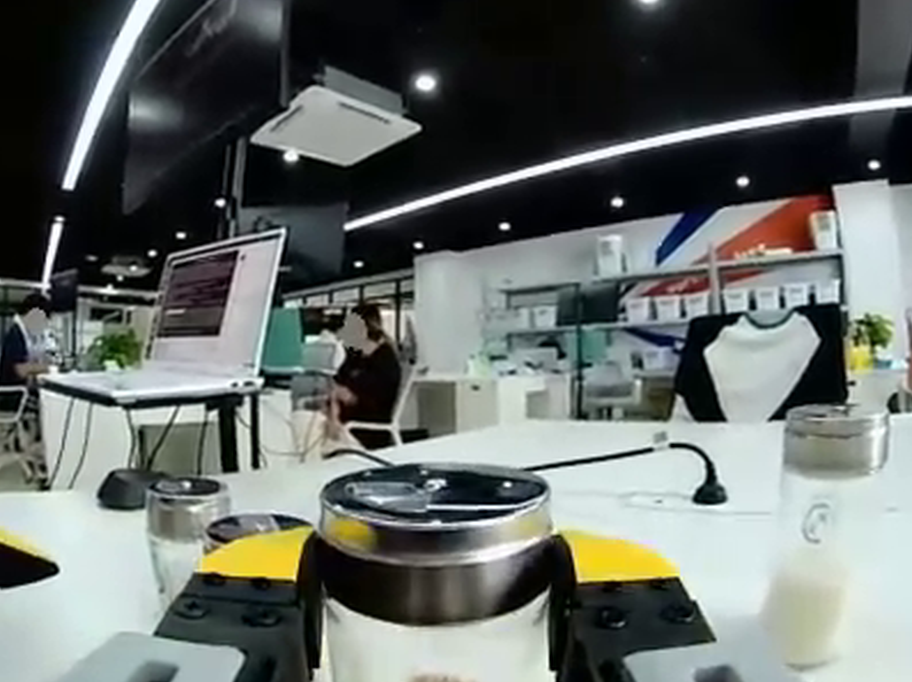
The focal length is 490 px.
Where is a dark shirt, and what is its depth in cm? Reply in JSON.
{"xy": [373, 375], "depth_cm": 248.4}
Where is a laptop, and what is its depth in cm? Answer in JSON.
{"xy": [214, 301], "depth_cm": 76.2}
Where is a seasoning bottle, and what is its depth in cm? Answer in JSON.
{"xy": [433, 549], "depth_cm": 8.5}
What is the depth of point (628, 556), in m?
0.09
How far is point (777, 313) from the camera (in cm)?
95.8
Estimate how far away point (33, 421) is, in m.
2.47
